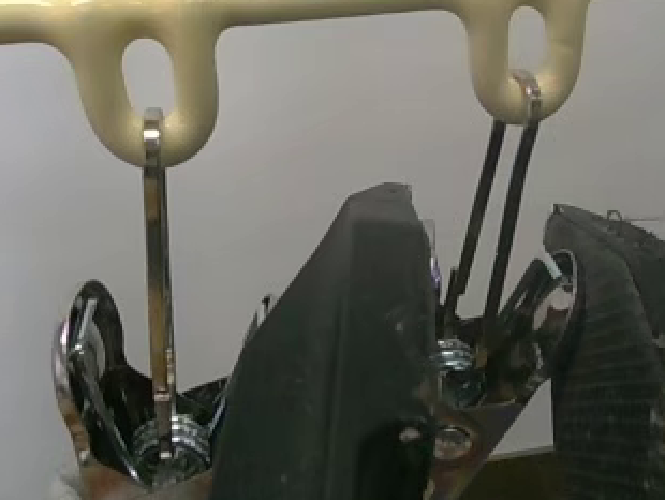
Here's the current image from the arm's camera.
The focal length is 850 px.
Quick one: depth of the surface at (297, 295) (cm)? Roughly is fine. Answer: Along the camera's viewing axis, the surface at (297, 295) is 8 cm out.
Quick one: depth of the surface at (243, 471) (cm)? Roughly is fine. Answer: Along the camera's viewing axis, the surface at (243, 471) is 7 cm out.
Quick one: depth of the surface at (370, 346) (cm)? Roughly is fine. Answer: Along the camera's viewing axis, the surface at (370, 346) is 7 cm out.
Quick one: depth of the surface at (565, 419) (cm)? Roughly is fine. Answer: Along the camera's viewing axis, the surface at (565, 419) is 9 cm out.
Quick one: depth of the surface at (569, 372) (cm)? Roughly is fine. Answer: Along the camera's viewing axis, the surface at (569, 372) is 9 cm out.
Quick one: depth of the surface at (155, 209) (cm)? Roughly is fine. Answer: Along the camera's viewing axis, the surface at (155, 209) is 18 cm out.
